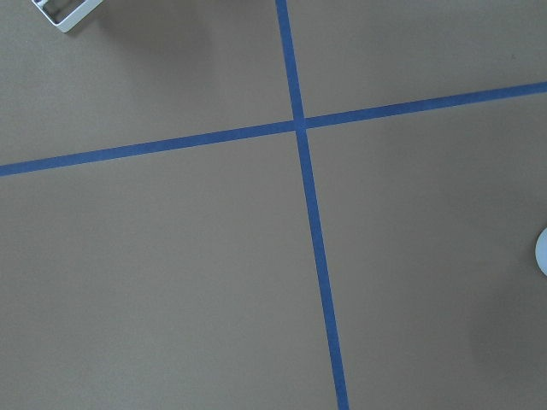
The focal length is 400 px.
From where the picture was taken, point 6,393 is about 375 millimeters away.
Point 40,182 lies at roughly 373 millimeters from the camera.
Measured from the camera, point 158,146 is 371 millimeters away.
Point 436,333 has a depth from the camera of 368 millimeters.
